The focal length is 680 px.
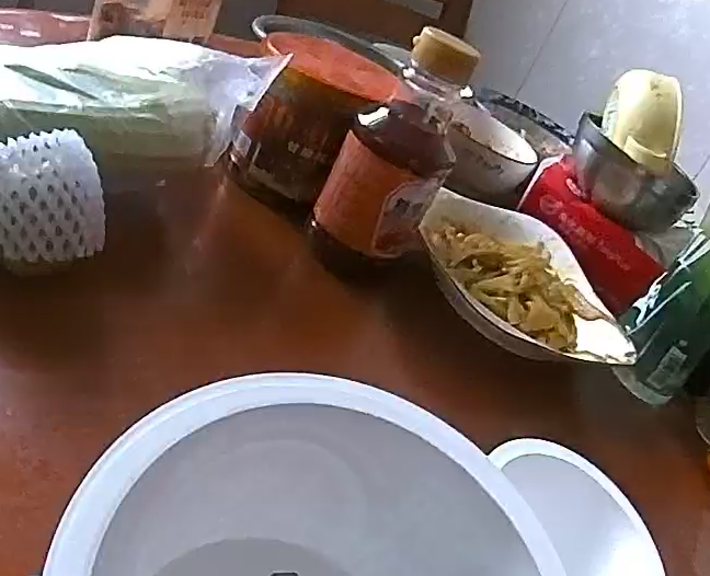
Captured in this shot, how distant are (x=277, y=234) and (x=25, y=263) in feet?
0.556

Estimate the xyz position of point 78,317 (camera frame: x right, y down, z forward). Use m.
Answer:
(-0.123, 0.011, 0.284)

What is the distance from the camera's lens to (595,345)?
450 mm

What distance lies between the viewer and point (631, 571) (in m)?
0.261

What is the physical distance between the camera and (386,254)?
0.398m

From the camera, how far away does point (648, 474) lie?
1.334ft

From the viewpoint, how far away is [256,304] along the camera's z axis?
34.7 centimetres

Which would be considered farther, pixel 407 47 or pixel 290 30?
pixel 407 47

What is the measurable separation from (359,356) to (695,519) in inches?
10.37

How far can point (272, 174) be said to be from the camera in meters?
0.424

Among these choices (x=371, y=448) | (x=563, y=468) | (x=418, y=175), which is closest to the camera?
(x=371, y=448)

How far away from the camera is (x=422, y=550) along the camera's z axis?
148 millimetres

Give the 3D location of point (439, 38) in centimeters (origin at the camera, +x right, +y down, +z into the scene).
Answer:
(5.1, -13.2, 34.2)

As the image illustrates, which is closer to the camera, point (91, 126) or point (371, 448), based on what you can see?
point (371, 448)

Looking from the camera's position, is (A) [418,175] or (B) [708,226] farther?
(B) [708,226]

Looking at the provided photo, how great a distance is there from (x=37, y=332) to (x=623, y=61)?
3.555 feet

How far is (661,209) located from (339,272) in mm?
289

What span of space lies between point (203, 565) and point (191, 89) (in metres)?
0.271

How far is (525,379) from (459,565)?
0.931ft

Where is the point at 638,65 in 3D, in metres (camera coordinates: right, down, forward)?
(0.496, -0.387, 1.034)

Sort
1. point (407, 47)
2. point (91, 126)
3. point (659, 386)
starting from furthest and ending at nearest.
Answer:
point (407, 47)
point (659, 386)
point (91, 126)

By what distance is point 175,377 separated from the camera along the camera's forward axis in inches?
11.13

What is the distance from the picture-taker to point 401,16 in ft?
4.199
